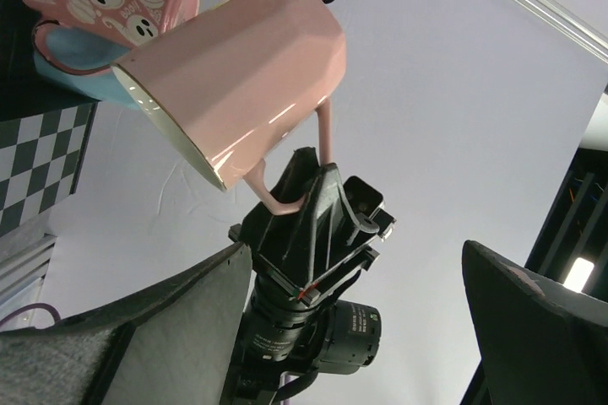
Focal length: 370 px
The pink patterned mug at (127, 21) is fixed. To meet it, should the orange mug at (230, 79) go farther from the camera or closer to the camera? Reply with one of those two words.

Farther.

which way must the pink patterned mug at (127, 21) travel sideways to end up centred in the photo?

Right.

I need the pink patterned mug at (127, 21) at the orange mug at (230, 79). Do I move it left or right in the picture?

Right.

